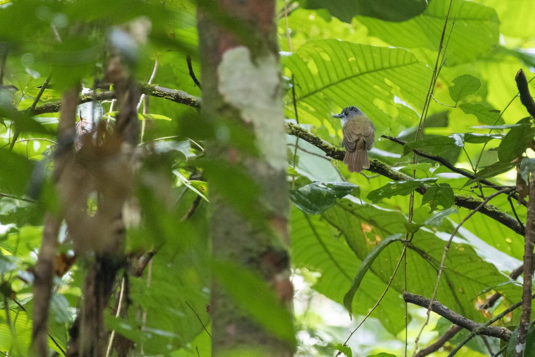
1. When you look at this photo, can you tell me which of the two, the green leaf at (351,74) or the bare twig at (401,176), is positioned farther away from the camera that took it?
The green leaf.
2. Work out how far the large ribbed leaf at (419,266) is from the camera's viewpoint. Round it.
1.8 meters.
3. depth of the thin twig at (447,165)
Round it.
1.5 meters.
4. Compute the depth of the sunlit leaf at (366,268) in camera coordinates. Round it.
1.5 meters.
